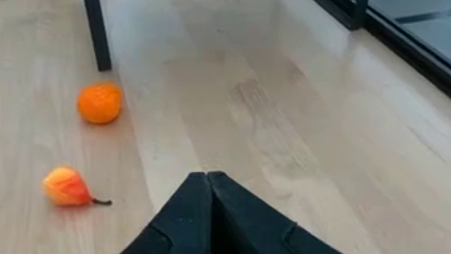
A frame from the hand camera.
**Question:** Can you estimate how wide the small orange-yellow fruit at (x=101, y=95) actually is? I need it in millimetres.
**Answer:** Around 40 mm, I'd say.

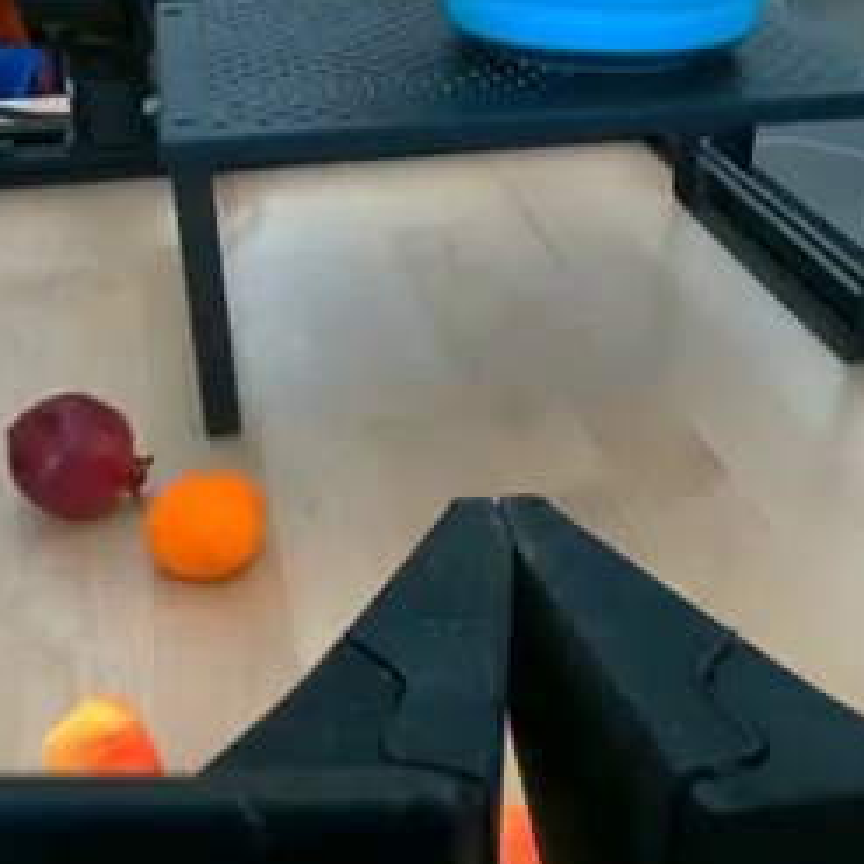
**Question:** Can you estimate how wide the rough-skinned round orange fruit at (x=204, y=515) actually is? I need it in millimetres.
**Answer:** Around 41 mm, I'd say.

